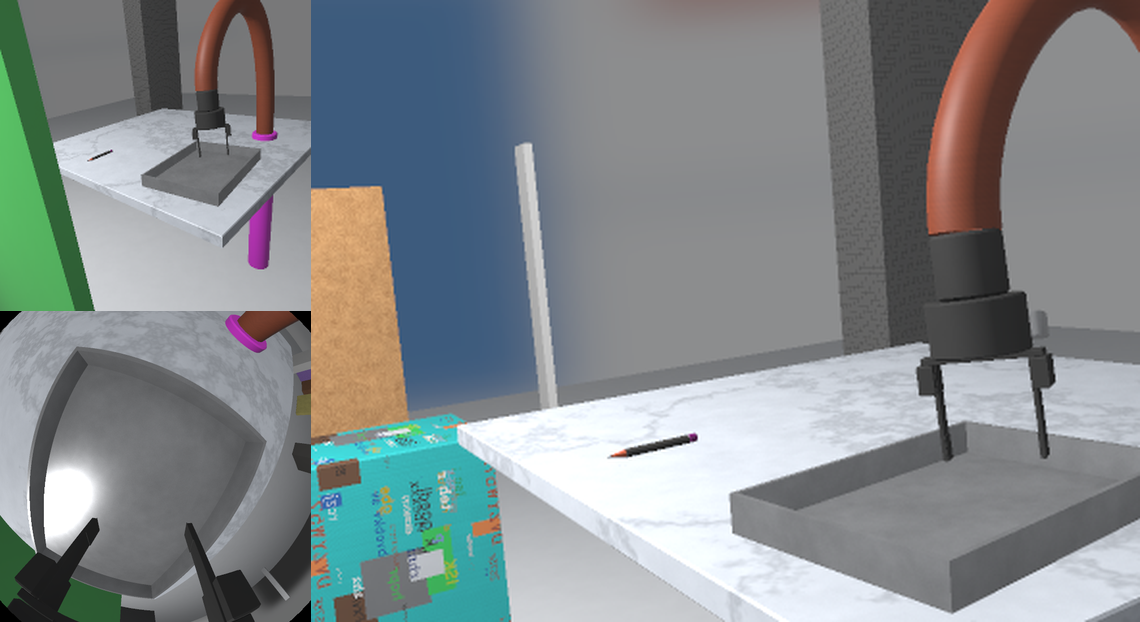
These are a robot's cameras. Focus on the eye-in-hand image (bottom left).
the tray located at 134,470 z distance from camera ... 5 in
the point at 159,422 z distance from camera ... 5 in
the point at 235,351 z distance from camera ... 4 in
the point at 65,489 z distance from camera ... 5 in
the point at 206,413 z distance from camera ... 5 in
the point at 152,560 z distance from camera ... 6 in
